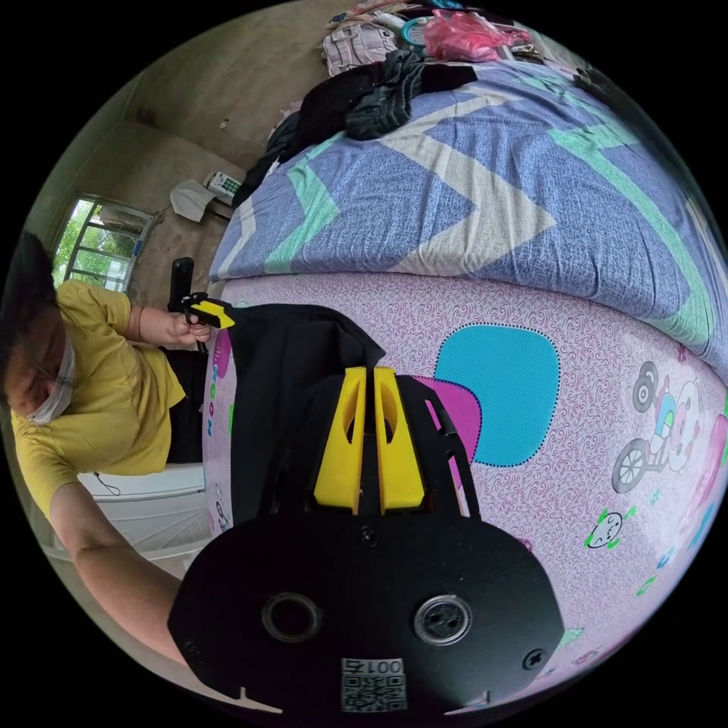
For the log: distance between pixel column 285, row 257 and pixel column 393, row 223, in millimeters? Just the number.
203
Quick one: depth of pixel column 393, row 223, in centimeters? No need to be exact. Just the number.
23
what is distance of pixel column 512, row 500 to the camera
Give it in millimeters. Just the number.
184
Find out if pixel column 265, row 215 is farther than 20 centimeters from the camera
Yes
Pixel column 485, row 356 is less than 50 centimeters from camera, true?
Yes
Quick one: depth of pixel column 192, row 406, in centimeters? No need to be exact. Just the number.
61
